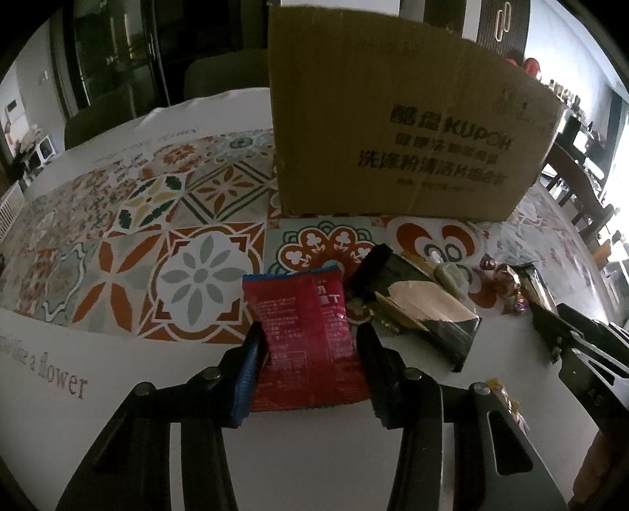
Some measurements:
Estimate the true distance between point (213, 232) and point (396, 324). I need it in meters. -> 0.15 m.
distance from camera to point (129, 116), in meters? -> 0.44 m.
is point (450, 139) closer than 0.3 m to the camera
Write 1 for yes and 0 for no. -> 1
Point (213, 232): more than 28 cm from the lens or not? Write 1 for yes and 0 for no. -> 0
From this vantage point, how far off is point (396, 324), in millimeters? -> 131 mm.
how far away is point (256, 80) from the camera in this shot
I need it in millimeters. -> 455 mm.
